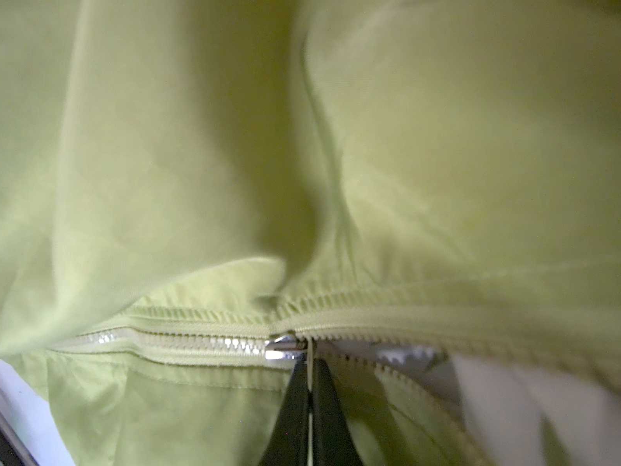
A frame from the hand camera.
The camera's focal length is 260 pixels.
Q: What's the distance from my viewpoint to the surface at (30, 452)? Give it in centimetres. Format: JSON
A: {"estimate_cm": 30.2}
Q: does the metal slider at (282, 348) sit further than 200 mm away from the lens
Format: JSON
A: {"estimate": false}
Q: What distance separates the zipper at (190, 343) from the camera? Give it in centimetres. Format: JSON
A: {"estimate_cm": 11.2}
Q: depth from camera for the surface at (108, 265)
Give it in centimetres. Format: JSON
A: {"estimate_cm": 7.0}
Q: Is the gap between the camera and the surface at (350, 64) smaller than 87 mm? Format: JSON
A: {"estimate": true}
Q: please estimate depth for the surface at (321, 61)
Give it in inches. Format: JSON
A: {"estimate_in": 2.4}
